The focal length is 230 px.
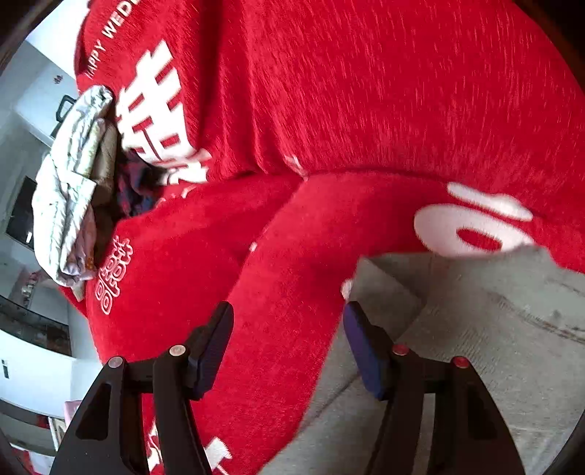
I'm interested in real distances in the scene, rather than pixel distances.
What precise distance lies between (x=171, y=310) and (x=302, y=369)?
19.9 centimetres

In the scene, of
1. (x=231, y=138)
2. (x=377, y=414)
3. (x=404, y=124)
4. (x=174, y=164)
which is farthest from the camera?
(x=174, y=164)

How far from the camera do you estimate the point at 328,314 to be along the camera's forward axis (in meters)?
0.17

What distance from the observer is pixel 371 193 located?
212 millimetres

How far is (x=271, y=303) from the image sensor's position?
19.8cm

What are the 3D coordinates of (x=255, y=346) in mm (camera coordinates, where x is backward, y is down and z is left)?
(-181, 85, 27)

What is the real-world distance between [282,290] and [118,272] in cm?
37.5

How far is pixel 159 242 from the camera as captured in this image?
0.32 metres

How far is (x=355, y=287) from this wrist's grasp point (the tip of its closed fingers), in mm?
47

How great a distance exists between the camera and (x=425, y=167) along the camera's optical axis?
0.16 metres

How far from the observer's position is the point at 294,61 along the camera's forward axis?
0.441 ft

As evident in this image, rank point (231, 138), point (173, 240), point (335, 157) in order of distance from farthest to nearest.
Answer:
point (173, 240) > point (231, 138) > point (335, 157)

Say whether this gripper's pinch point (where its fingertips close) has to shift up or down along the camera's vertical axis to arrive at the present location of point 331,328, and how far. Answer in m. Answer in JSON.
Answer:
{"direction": "down", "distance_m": 0.023}

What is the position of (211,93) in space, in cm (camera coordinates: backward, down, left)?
(-21.3, -18.9, 9.2)

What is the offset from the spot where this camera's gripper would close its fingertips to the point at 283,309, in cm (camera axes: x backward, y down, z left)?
(-6.0, 1.5, 0.4)

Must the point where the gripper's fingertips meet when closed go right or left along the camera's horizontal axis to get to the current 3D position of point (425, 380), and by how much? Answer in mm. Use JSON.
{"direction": "right", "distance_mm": 48}

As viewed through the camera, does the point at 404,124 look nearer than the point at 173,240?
Yes

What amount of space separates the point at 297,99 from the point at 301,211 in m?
0.12

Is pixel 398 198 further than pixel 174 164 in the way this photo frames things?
No

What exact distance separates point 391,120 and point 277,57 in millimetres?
109

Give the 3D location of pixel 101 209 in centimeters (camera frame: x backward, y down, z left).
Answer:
(-43.5, -10.5, 48.9)

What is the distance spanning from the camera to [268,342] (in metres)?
0.18

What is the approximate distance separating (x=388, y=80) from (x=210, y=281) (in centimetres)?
27.6

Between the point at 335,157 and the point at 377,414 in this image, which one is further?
the point at 335,157

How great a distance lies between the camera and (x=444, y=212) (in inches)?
6.43

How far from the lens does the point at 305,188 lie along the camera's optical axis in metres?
0.28

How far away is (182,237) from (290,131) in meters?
0.21
